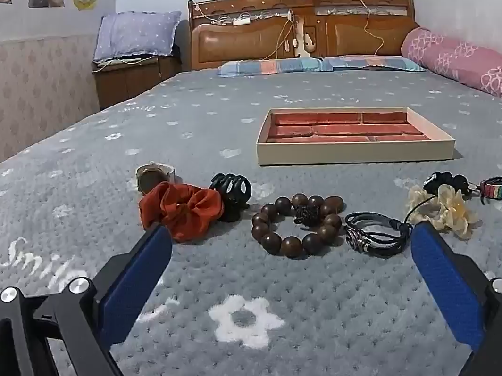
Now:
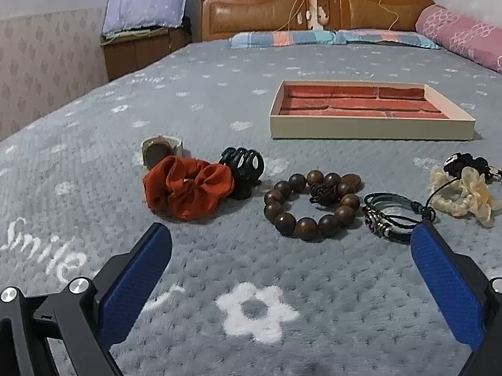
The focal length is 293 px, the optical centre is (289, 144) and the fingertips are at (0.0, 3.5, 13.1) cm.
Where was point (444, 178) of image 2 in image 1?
[421, 196]
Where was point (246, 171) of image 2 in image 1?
[235, 195]
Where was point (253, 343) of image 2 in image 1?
[242, 348]
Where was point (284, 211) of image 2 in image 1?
[270, 231]
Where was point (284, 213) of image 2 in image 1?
[271, 233]
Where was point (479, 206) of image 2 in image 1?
[454, 220]
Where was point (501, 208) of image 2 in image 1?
[478, 221]
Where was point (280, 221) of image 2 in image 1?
[267, 240]
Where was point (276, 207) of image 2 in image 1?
[263, 228]
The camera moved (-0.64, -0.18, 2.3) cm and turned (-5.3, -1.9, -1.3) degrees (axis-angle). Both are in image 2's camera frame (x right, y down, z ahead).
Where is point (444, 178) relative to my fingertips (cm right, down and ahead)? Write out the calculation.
Match in image 1: (421, 196)
Lens distortion: too large to triangulate
Estimated depth ~ 27.5 cm
Right of the camera ~ 16.2 cm
Down from the camera ~ 3.7 cm
From the fingertips = (right, down, depth) - fingertips = (16.2, 3.7, 27.5) - (0.0, 3.5, 13.1) = (16.2, 0.2, 14.4) cm
Between the fingers? no
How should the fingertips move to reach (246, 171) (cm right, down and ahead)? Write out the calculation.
Match in image 1: (235, 195)
Lens distortion: small
With the camera's turn undone = (235, 195) rotated by (5.3, 1.9, 1.3) degrees = (245, 166)
Parallax in y = 166 - 171 = -5 px, too small to triangulate
Estimated depth ~ 30.0 cm
Right of the camera = (x - centre x) * depth / focal length = (246 - 289) * 30.0 / 293 = -4.4 cm
Down from the camera = (y - centre y) * depth / focal length = (171 - 144) * 30.0 / 293 = 2.8 cm
From the fingertips = (right, down, depth) - fingertips = (-4.4, 2.8, 30.0) - (0.0, 3.5, 13.1) = (-4.4, -0.7, 16.9) cm
Between the fingers? no
